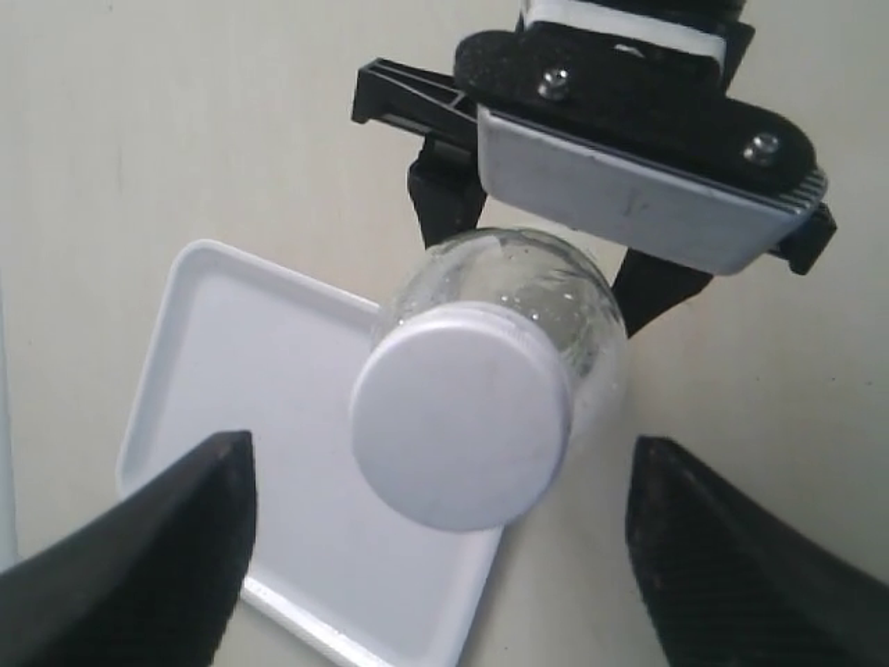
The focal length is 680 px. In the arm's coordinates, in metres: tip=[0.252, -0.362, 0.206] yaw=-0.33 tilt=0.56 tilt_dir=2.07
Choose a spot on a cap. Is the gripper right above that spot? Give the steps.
Cap: pixel (461, 414)
Where the gripper would land: (455, 482)
Error right in the picture ~ 0.001 m
Error up in the picture ~ 0.012 m
Picture right, in the arm's axes = (cos(yaw), sin(yaw)) = (cos(-0.33), sin(-0.33)) = (0.946, -0.324)
Picture up, in the arm's axes = (-sin(yaw), cos(yaw)) = (0.324, 0.946)
Move = error right * picture right + error up * picture up = 0.001 * (0.946, -0.324) + 0.012 * (0.324, 0.946) = (0.005, 0.011) m
Target = tip + move = (0.252, -0.362) + (0.005, 0.011) = (0.257, -0.351) m
Length of the move = sqrt(0.005**2 + 0.011**2) = 0.012 m
Lined up (within 0.02 m)? 0.012 < 0.02, so yes
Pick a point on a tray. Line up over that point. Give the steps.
Tray: pixel (238, 391)
Where the gripper would land: (455, 482)
Error right in the picture ~ -0.245 m
Error up in the picture ~ -0.020 m, ignoring height (the point only appears above the landing spot because of the viewpoint)
Picture right, in the arm's axes = (cos(yaw), sin(yaw)) = (cos(-0.33), sin(-0.33)) = (0.946, -0.324)
Picture up, in the arm's axes = (-sin(yaw), cos(yaw)) = (0.324, 0.946)
Move = error right * picture right + error up * picture up = -0.245 * (0.946, -0.324) + (-0.020) * (0.324, 0.946) = (-0.238, 0.060) m
Target = tip + move = (0.252, -0.362) + (-0.238, 0.060) = (0.014, -0.302) m
Length of the move = sqrt((-0.238)**2 + 0.060**2) = 0.245 m
Lined up before the move (within 0.02 m)? 0.245 >= 0.02, so no
